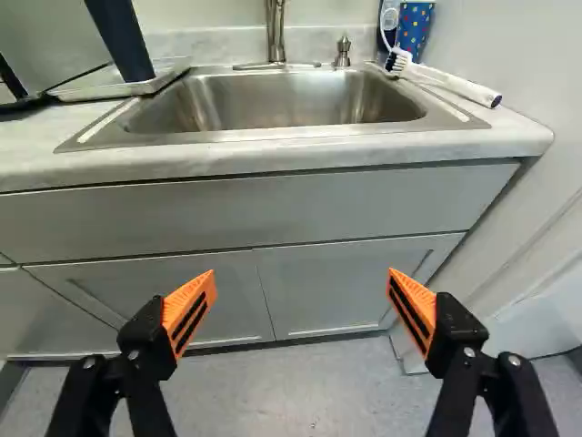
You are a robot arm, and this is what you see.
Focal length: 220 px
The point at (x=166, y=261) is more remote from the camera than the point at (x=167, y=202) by 103 mm.
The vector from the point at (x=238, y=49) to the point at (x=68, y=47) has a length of 414 mm.
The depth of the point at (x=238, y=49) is 661 mm.
